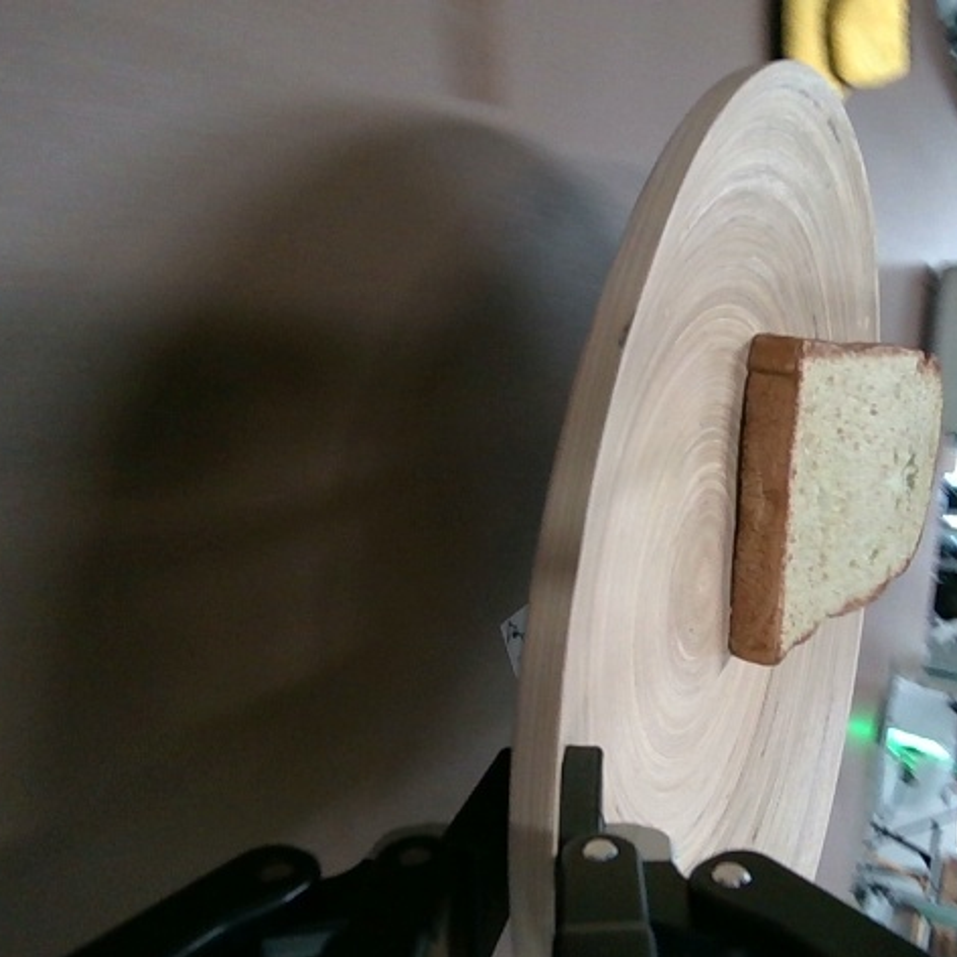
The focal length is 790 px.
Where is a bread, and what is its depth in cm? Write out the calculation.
Location: (840, 436)
Endpoints: (823, 620), (848, 345)
Apparent size = √((848 - 823)² + (620 - 345)²) = 276 px
Physical size ≈ 10.1 cm
Depth = focal length · physical size / apparent size = 790 · 10.1 / 276 = 28.9 cm
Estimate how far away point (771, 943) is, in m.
0.097
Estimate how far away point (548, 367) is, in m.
0.258
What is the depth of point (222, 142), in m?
0.144
